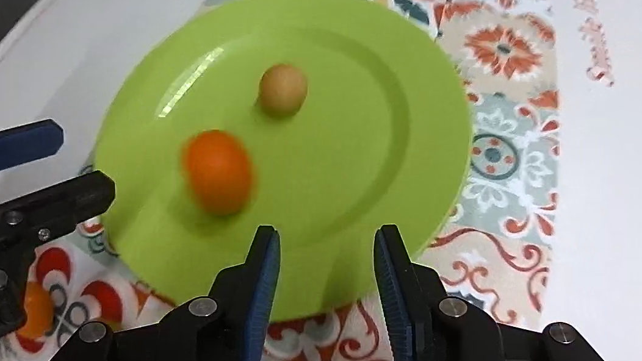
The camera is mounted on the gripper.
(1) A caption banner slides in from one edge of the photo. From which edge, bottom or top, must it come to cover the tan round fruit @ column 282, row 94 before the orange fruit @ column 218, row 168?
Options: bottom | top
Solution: top
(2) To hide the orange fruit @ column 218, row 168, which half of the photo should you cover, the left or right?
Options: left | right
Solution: left
